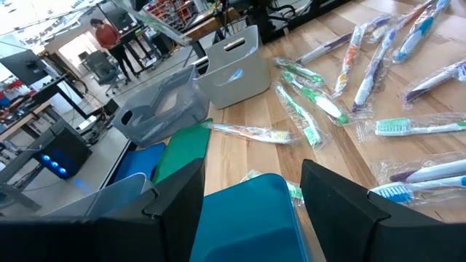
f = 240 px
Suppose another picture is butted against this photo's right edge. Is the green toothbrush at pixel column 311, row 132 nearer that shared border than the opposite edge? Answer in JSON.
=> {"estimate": "yes"}
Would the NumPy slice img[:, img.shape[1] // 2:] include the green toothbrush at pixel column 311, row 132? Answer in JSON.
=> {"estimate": "yes"}
